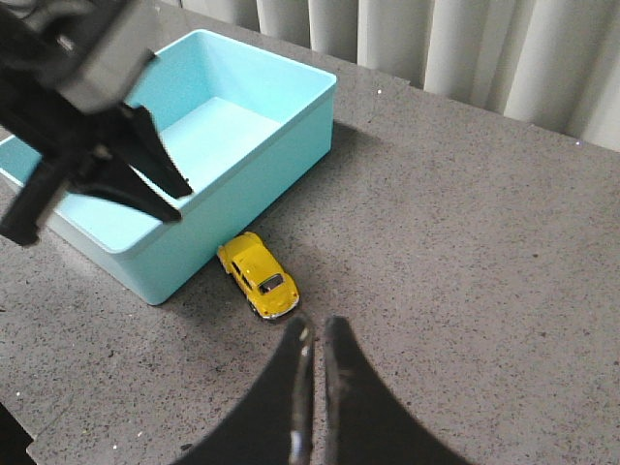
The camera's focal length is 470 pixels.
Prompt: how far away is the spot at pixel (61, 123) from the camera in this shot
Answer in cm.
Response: 27.7 cm

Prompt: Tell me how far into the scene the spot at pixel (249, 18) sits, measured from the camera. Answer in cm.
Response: 86.1 cm

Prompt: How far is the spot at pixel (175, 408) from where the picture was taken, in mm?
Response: 407 mm

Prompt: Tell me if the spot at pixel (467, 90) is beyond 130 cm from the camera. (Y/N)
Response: N

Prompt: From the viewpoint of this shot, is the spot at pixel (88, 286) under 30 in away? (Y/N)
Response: Y

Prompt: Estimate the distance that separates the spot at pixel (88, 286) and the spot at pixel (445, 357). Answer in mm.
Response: 364 mm

